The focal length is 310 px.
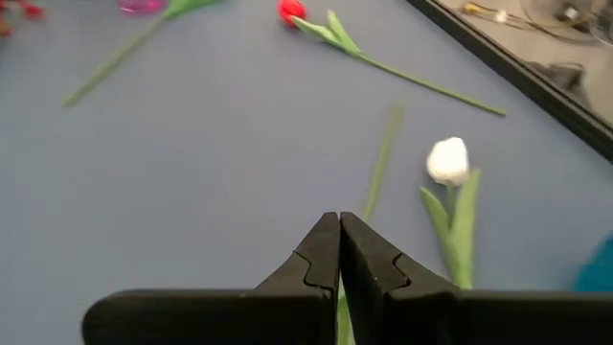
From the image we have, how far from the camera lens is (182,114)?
0.332 metres

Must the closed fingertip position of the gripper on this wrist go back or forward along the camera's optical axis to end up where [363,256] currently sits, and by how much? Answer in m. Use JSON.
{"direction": "back", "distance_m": 0.037}

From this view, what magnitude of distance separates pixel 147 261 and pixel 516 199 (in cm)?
31.5

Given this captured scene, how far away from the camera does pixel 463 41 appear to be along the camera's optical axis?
42.6 centimetres

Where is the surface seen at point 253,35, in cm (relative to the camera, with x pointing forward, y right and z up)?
(42.7, -8.0, 19.2)

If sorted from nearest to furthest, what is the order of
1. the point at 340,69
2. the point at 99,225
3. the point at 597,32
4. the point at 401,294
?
the point at 401,294 → the point at 99,225 → the point at 340,69 → the point at 597,32

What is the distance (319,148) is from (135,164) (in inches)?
6.95

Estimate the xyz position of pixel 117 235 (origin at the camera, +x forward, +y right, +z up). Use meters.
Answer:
(0.247, -0.156, -0.049)

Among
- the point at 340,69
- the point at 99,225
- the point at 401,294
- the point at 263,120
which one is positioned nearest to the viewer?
the point at 401,294

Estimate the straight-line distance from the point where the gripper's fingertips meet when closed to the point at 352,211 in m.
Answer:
0.157

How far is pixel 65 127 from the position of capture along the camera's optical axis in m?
0.317

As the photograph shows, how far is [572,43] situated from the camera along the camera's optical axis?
1.971 m

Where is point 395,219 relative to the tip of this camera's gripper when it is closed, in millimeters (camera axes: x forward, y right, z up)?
(150, 60, -20)

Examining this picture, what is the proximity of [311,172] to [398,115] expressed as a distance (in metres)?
0.123

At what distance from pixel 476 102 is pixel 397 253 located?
340 mm

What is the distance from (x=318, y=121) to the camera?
329 mm

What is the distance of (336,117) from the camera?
1.090ft

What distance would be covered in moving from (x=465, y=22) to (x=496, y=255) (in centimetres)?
34.8

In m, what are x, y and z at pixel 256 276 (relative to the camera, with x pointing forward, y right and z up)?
(0.229, -0.041, -0.076)

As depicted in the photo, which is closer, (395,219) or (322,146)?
(395,219)

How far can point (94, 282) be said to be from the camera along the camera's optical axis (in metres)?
0.225

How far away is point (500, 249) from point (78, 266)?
0.329 metres

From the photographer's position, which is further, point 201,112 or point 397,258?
point 201,112

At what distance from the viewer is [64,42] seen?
0.411 meters

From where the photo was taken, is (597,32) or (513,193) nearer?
(513,193)

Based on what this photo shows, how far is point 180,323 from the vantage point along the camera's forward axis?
34 millimetres

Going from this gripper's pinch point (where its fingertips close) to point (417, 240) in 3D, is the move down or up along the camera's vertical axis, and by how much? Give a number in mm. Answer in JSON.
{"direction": "down", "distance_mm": 35}
